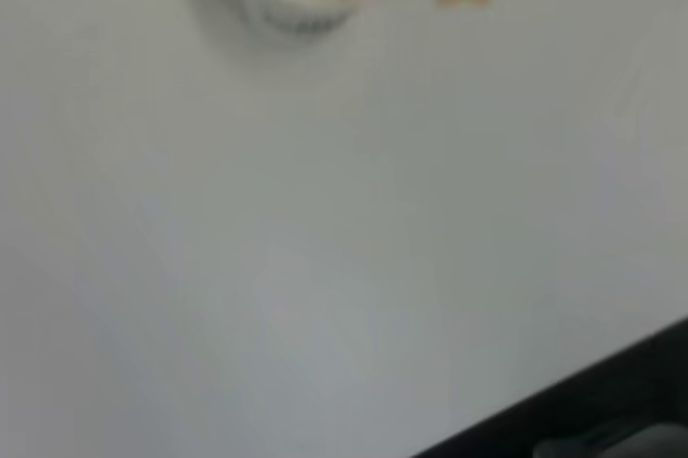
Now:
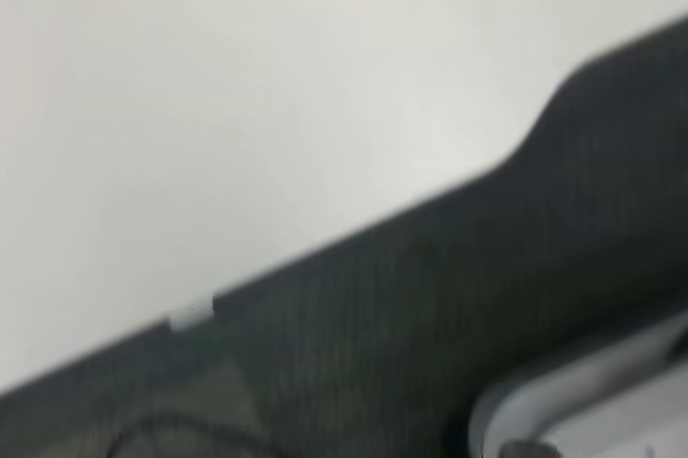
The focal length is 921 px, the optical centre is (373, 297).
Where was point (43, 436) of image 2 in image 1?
out of view
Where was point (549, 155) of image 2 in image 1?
hidden
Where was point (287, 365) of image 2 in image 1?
out of view
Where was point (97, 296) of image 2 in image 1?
out of view
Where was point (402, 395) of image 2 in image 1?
out of view
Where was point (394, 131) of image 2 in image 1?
out of view
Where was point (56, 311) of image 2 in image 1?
out of view
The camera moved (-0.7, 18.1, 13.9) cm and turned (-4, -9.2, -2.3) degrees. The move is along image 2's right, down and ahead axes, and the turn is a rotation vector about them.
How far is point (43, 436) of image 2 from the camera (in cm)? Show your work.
In image 1: out of view, so can't triangulate
Estimated depth ≈ 116.4 cm
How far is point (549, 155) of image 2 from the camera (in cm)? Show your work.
In image 1: hidden, so can't triangulate
Estimated depth ≈ 120.1 cm
